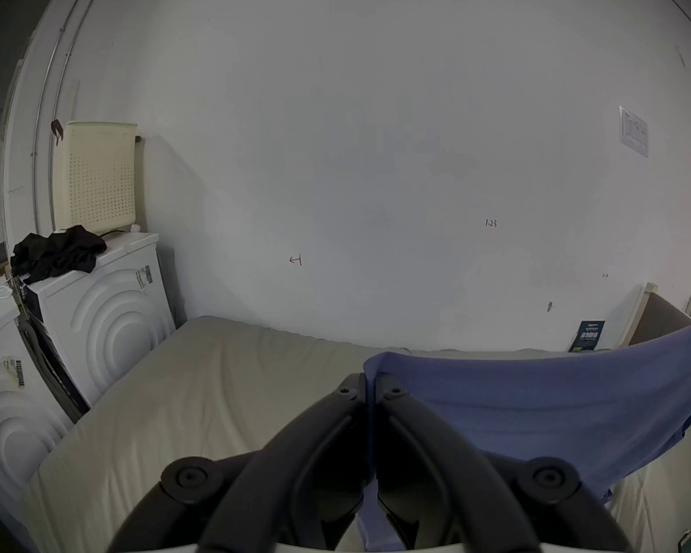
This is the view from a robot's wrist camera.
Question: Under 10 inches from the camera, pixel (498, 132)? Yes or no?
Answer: No.

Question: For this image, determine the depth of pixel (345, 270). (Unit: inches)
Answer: About 33.8 inches.

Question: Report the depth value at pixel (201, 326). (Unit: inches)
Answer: About 34.9 inches.

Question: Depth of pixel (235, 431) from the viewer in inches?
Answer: About 19.5 inches.

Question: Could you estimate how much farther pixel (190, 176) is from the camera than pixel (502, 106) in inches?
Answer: About 11.8 inches.

